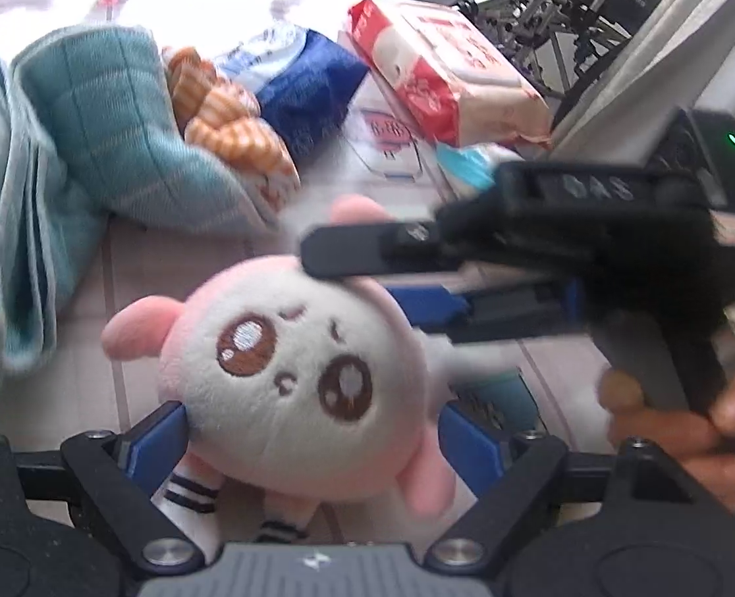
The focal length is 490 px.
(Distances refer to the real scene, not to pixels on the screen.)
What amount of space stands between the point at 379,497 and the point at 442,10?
1.392 ft

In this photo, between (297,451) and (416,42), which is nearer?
(297,451)

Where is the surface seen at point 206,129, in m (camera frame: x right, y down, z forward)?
(-0.075, -0.081, 0.216)

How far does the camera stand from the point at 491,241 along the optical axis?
0.495 ft

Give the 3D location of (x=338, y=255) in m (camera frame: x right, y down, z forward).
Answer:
(-0.010, -0.014, 0.161)

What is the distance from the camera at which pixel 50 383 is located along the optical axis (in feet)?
0.560

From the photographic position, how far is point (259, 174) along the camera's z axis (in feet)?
0.738

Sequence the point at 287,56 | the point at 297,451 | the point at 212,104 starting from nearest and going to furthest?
the point at 297,451
the point at 212,104
the point at 287,56

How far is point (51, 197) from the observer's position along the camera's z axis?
0.171m

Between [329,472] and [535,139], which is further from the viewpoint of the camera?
[535,139]

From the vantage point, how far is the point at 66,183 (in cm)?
18.9

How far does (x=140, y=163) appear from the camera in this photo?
195mm

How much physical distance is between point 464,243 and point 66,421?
0.540 feet

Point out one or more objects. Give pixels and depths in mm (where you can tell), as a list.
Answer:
- checked bedsheet (152, 284)
- blue pack (311, 89): 283 mm
- teal towel (99, 134): 188 mm

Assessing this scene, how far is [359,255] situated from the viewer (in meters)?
0.162

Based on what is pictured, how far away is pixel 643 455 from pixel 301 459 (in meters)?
0.092

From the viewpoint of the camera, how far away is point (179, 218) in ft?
0.693

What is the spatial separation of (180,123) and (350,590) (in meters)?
0.233
